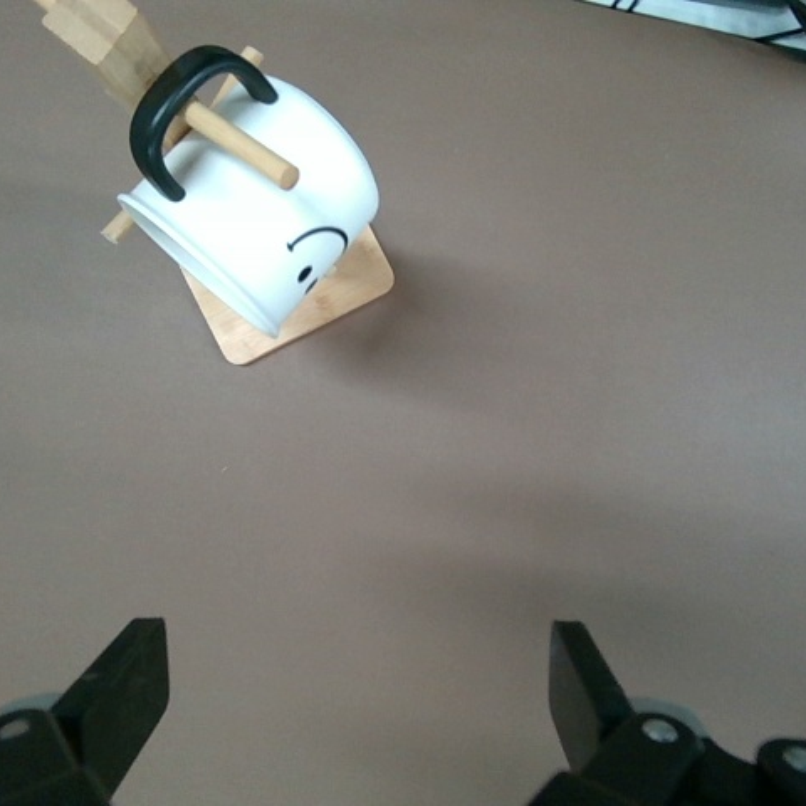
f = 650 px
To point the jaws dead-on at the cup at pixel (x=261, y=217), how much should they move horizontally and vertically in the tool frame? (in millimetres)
left: 47 millimetres, then up: 132 millimetres
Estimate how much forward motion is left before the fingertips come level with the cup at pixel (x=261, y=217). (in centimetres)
11.7 centimetres
